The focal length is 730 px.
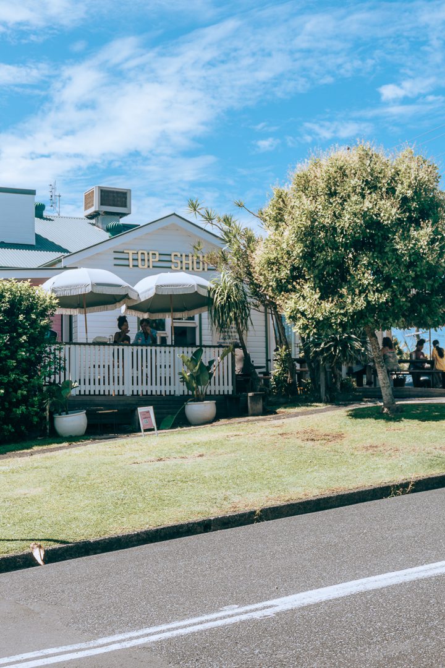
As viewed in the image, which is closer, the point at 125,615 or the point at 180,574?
the point at 125,615

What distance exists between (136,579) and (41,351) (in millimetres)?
9393

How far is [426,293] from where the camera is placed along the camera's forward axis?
13875 mm

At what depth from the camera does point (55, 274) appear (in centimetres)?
1867

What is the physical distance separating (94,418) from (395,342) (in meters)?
14.6

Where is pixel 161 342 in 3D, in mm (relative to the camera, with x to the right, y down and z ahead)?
(-1817, 267, 21797)

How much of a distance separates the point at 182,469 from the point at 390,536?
4055 mm

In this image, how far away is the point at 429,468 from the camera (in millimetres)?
9555

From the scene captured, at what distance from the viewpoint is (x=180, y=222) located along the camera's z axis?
21.4m

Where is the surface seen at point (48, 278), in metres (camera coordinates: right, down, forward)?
(-4.53, -1.44, 19.02)

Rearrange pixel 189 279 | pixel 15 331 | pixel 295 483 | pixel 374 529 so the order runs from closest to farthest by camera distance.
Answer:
pixel 374 529 < pixel 295 483 < pixel 15 331 < pixel 189 279

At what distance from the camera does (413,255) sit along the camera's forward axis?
1323 cm

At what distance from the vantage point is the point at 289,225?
47.3 feet

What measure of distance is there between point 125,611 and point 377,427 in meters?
8.49

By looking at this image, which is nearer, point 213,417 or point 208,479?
point 208,479

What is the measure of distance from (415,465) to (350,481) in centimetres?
121

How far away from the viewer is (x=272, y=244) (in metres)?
14.9

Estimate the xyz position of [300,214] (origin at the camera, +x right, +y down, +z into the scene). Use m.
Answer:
(1.49, -2.29, 13.98)

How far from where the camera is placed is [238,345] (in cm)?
1859

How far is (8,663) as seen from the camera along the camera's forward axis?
4.09 meters

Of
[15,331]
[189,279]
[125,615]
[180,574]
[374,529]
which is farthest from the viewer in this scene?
[189,279]

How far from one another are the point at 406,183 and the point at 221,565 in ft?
31.3

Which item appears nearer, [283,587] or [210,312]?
[283,587]
